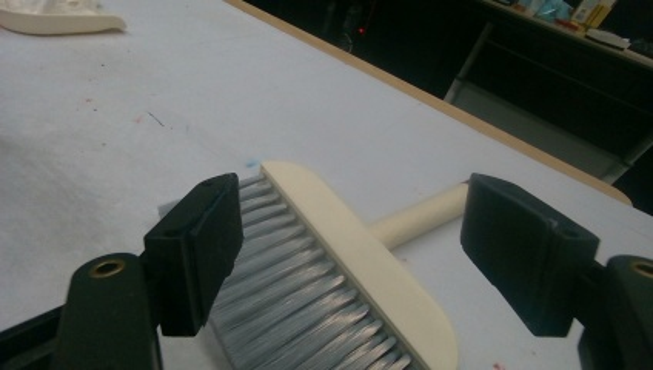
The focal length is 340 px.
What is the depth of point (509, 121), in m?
1.531
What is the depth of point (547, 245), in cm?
7.0
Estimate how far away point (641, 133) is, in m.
1.302
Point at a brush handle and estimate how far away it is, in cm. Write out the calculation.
Pixel: (418, 219)
Opposite edges: (416, 204), (429, 230)
Size in the image = √((429 − 416)² + (230 − 204)²) = 29 px
Real size ≈ 2.2 cm
Distance from the camera = focal length × real size ÷ size in the image = 340 × 2.2 ÷ 29 = 25.8 cm
